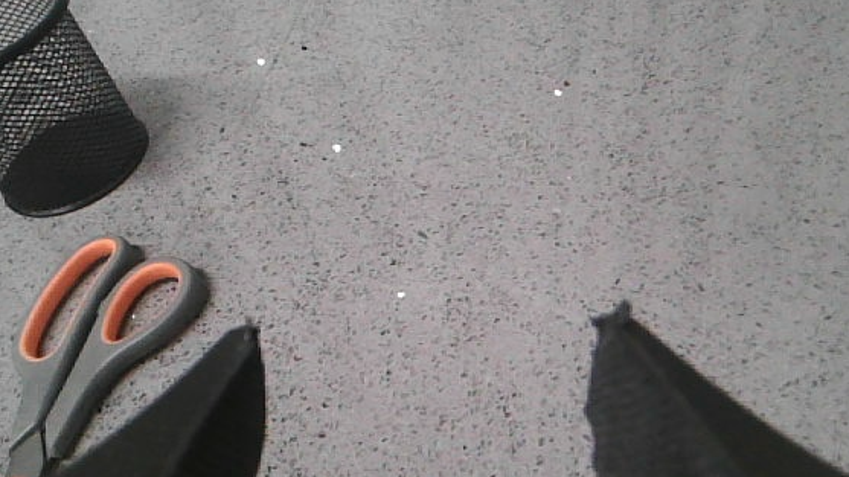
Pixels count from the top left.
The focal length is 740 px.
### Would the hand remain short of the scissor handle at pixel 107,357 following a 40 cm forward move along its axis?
No.

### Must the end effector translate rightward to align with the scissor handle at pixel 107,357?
No.

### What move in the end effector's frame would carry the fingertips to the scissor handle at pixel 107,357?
Left: 13.4 cm / down: 11.1 cm / forward: 17.0 cm.

